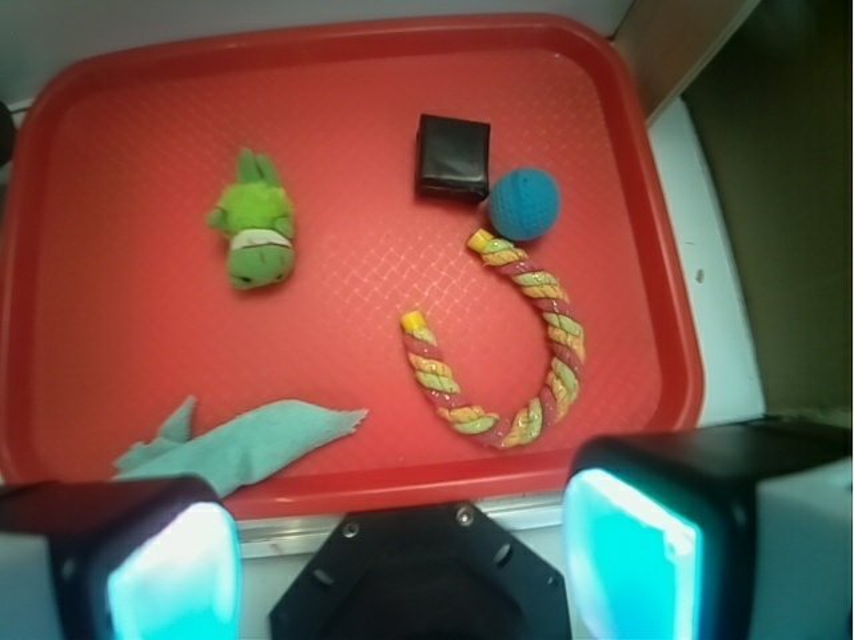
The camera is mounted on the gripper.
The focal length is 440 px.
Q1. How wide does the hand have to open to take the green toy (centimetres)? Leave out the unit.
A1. 4.3

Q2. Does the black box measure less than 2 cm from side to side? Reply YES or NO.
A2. NO

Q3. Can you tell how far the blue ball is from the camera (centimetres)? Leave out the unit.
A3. 24.2

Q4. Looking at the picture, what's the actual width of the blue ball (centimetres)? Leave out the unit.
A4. 4.0

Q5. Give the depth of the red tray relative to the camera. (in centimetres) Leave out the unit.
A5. 25.2

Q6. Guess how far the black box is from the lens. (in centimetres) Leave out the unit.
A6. 25.7

